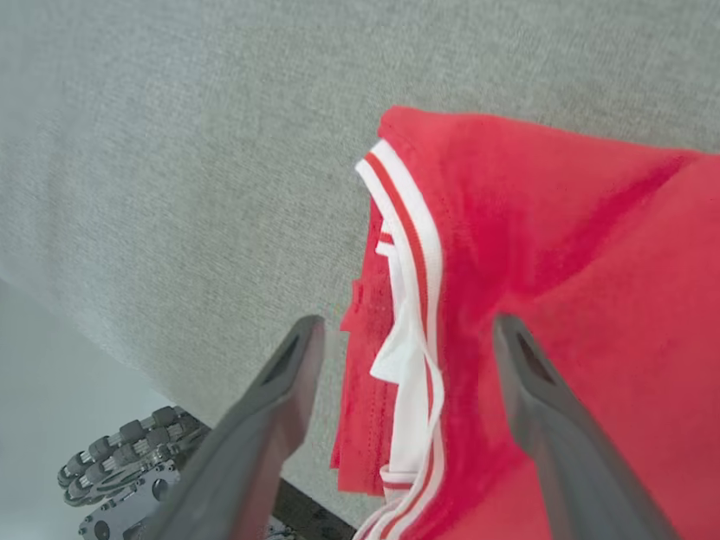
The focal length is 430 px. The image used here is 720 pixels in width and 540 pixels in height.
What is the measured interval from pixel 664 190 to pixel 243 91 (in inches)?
6.99

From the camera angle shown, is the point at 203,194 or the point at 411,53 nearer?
the point at 411,53

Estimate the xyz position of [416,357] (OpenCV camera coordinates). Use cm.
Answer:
(1.9, 3.0, 14.1)

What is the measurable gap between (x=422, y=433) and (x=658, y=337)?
81 millimetres

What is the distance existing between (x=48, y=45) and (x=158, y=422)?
1.194 ft

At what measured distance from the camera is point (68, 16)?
264mm

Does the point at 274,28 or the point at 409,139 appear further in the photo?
the point at 274,28

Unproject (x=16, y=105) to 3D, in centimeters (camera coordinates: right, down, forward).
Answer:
(-21.1, -10.2, 28.9)

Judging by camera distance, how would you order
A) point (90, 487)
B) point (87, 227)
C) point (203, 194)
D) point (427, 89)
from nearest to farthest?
point (427, 89) < point (203, 194) < point (87, 227) < point (90, 487)

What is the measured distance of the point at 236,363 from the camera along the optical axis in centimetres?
21.9

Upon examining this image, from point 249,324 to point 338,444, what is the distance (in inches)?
2.75

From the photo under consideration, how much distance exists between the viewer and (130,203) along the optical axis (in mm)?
242

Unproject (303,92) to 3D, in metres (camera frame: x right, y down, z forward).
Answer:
(-0.024, -0.076, 0.191)

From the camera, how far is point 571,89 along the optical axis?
14.6 centimetres

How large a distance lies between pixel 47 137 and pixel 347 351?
22.9 centimetres

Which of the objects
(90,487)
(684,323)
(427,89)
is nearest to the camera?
(684,323)

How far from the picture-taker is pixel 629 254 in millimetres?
117

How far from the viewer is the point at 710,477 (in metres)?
0.109

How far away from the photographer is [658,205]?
0.379 ft

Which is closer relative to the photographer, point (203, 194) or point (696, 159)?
point (696, 159)

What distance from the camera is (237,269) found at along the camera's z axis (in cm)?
21.1

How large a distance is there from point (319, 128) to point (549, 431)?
0.513 ft

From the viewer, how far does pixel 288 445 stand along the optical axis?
0.275 ft
